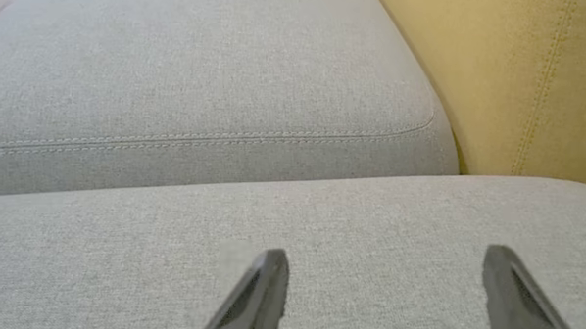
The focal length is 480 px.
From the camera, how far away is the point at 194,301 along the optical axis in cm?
23.3

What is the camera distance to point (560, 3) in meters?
0.373

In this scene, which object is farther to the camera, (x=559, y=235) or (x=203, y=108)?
(x=203, y=108)

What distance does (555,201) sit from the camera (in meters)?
0.319

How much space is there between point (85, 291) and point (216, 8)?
46.6 centimetres

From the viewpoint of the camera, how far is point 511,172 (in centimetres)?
45.8

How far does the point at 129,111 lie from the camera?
1.528 ft

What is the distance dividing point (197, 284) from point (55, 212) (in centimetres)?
11.5

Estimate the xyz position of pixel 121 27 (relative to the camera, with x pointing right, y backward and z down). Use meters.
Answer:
(-0.182, -0.580, -0.145)

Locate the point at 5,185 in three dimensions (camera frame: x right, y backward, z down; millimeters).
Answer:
(-238, -446, 20)

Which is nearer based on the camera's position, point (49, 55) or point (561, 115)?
point (561, 115)

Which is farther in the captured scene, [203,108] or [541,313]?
[203,108]

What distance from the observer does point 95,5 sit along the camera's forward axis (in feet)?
2.100

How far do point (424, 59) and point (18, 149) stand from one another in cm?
46.4

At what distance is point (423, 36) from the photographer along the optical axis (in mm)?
660

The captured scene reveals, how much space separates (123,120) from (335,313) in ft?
1.009

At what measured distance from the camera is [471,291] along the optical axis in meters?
0.234

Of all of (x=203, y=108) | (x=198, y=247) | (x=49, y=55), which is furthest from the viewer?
(x=49, y=55)

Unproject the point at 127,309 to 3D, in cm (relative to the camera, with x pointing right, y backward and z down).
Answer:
(-7.5, -22.9, 6.7)

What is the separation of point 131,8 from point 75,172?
0.852 feet

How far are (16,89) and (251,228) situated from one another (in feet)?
1.033

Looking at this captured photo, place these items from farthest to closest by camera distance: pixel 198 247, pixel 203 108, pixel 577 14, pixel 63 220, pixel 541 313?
1. pixel 203 108
2. pixel 577 14
3. pixel 63 220
4. pixel 198 247
5. pixel 541 313

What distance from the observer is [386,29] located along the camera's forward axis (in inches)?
25.74
